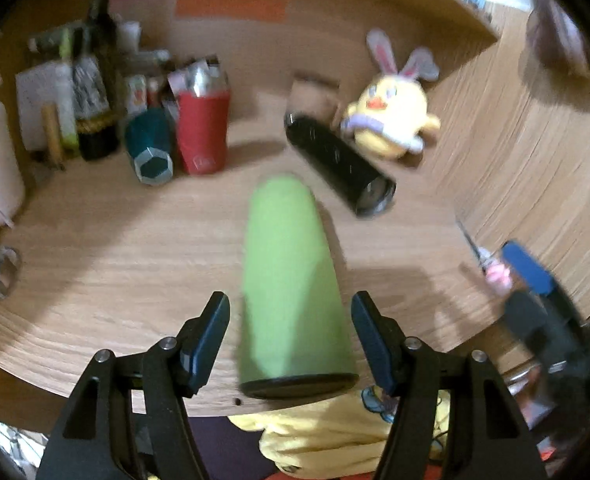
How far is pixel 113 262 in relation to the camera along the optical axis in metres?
0.166

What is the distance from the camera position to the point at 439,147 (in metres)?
0.394

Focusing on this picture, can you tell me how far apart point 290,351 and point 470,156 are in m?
0.436

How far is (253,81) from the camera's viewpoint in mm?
401

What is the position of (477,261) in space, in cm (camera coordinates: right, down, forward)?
(28.5, 3.5, 29.3)

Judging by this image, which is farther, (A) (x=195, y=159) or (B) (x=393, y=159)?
(B) (x=393, y=159)

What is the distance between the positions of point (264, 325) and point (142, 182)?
0.237 m

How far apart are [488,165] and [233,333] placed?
0.435 meters

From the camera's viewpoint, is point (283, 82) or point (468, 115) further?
point (283, 82)

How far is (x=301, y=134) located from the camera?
1.087 feet

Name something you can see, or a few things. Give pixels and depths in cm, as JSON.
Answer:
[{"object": "wooden desk", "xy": [115, 256], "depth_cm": 17.1}, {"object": "green cup", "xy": [287, 279], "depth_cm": 11.7}]

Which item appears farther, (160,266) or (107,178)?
(107,178)

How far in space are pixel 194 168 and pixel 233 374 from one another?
231 millimetres

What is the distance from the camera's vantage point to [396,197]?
357 millimetres

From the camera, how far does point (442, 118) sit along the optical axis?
0.373 meters

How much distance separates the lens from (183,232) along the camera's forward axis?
0.691 feet

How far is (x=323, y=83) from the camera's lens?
0.364 meters

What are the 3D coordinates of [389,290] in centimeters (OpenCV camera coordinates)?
(9.3, 5.0, 22.1)
